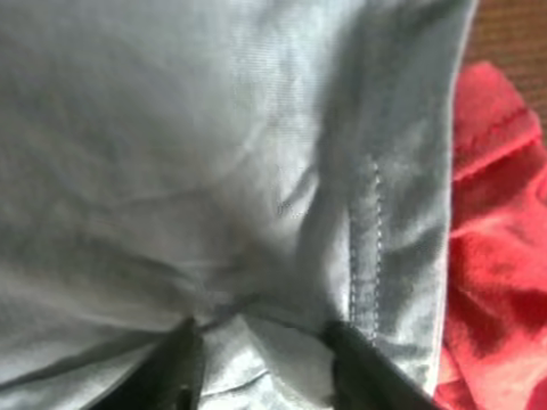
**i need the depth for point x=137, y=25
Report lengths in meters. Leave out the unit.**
0.072

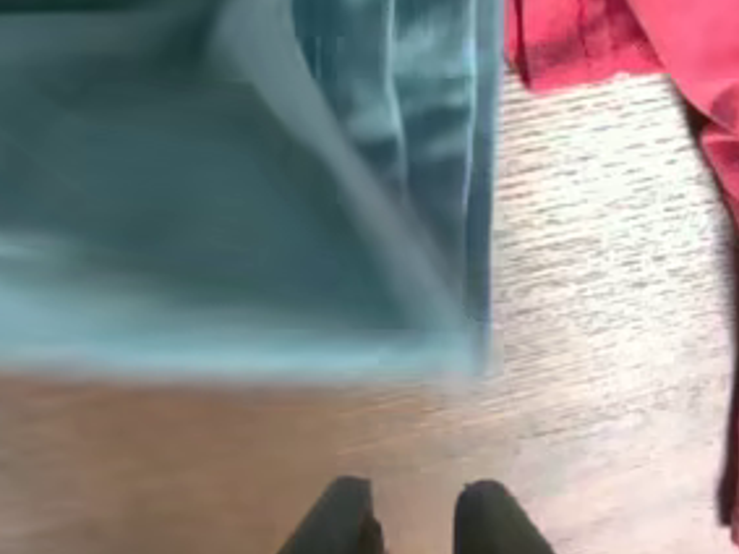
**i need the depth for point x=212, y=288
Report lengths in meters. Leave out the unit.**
0.181

